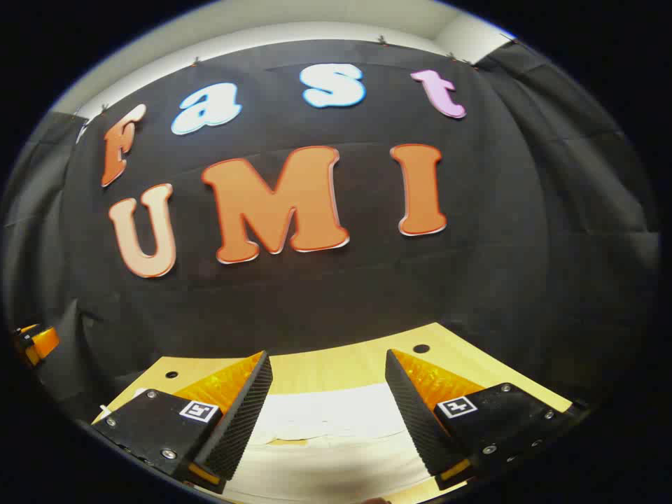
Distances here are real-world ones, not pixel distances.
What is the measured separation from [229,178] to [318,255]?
1.110ft

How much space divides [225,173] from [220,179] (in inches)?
0.89

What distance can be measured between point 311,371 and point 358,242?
44.6cm

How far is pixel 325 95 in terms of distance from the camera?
497 millimetres

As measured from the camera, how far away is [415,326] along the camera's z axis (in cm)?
75.2

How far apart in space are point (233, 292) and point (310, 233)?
0.967 feet

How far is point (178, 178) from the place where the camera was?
0.478 m

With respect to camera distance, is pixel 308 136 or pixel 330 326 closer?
pixel 308 136

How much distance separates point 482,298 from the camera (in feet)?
2.467

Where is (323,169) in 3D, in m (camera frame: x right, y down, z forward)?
(-0.030, -0.246, 0.550)

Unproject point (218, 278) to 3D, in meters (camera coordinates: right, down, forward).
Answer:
(-0.333, 0.086, 0.568)

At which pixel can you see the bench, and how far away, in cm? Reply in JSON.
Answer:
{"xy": [350, 367], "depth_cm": 56.6}

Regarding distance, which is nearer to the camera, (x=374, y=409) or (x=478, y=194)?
(x=374, y=409)

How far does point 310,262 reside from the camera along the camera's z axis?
60.9cm

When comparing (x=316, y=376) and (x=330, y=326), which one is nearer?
(x=316, y=376)

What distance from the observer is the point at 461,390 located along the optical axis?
7.5 cm

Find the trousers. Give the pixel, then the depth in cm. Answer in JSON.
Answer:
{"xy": [329, 419], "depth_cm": 34.6}

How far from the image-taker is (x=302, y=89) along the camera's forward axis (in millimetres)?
480

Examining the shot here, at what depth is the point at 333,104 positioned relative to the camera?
1.674 feet
